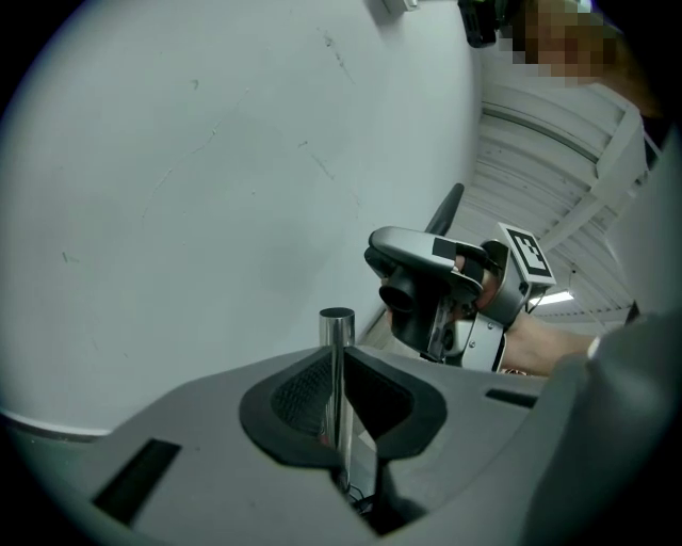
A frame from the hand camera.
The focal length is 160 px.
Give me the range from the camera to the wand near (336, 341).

10.1 centimeters

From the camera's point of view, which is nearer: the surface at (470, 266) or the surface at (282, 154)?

the surface at (470, 266)

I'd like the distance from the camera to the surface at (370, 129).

25.9 centimeters

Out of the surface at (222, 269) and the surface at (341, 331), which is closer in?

the surface at (341, 331)

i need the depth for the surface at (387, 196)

42.4 centimeters

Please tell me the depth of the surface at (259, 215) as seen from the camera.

21.3 centimeters

